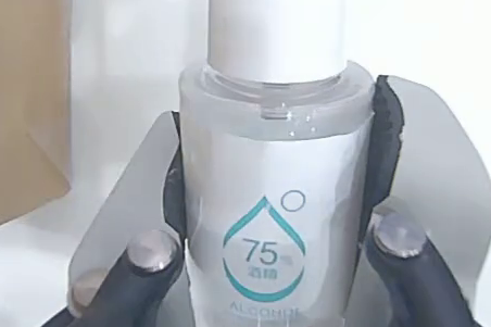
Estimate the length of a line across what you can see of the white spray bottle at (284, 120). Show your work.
Actual size ≈ 3.7 cm
Edges: (180, 120), (368, 120)
Apparent size = 368 - 180 = 188 px
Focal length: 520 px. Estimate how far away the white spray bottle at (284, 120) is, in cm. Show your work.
Distance = focal length · actual size / apparent size = 520 · 3.7 / 188 = 10.2 cm
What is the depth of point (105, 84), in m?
0.24
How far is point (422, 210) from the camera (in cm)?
9.3
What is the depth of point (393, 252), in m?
0.08
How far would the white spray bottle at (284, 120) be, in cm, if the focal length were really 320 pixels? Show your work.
Distance = focal length · actual size / apparent size = 320 · 3.7 / 188 = 6.3 cm
